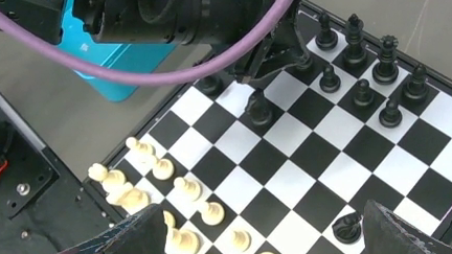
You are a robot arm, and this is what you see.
To place the board at <283, 178> at the small black pawn at <390, 116>, which direction across the image would it travel, left or right?
right
Which direction in the image, down or up, should the board at <283, 178> be moved toward the small black pawn at <390, 116>?
up
If the gripper were moved 9 cm forward, would its fingertips pass beyond the board at <283, 178>? Reply YES or NO.
NO
